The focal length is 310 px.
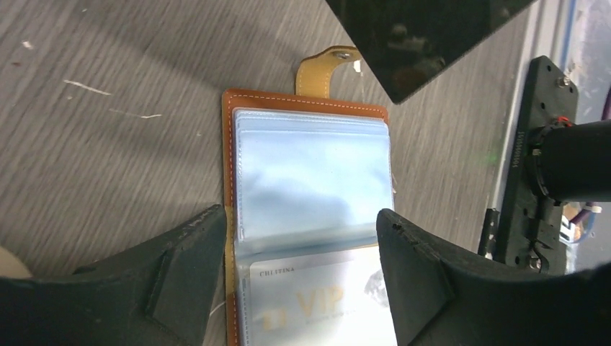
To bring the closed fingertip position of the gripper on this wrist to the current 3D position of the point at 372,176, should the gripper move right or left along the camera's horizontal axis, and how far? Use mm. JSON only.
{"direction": "right", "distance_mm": 42}

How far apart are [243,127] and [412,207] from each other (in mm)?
127

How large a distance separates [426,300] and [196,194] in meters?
0.109

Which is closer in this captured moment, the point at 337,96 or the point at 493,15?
the point at 493,15

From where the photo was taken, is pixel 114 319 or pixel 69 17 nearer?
pixel 114 319

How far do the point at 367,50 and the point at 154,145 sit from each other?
10.4cm

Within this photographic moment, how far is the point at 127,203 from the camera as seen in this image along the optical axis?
0.135m

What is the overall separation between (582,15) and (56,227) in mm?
491

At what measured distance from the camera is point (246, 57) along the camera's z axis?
16.4 centimetres

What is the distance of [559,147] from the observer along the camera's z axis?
242 mm

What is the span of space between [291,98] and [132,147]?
81 mm

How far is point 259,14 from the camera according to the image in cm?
16.9

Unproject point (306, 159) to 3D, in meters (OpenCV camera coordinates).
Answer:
(0.001, -0.008, 0.162)

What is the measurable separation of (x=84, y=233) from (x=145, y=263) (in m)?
0.070

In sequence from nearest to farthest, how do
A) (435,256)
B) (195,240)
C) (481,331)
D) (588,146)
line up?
(481,331), (435,256), (195,240), (588,146)

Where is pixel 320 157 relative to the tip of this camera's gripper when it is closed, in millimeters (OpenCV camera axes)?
(11, -27, 17)

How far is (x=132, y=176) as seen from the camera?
136mm

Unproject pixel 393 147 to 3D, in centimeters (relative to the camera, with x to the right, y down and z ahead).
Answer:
(5.8, -1.8, 20.6)

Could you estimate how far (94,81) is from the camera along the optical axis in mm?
132

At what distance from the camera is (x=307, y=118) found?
0.543ft

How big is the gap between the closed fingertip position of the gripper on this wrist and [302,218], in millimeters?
10

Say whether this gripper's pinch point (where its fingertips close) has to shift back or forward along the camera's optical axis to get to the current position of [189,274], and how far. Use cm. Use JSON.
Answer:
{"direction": "back", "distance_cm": 4.8}

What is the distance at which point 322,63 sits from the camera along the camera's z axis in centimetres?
17.1

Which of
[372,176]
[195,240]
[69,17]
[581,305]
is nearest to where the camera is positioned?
[581,305]

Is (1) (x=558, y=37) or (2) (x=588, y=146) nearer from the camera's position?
(2) (x=588, y=146)

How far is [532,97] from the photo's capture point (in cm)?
26.9

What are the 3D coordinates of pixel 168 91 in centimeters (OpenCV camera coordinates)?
(-6.4, -3.9, 14.5)
